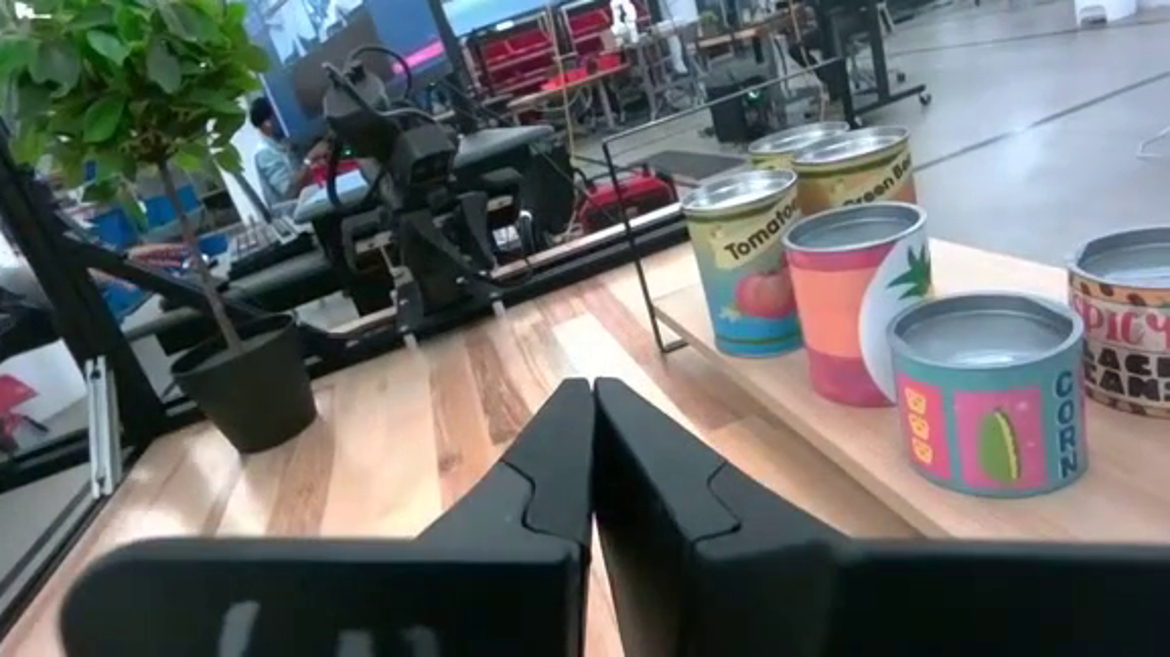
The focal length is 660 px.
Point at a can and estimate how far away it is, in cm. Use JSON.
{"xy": [982, 345], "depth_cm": 25.6}
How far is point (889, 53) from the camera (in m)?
4.889
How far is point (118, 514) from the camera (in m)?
0.579
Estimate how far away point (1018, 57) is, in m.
4.299
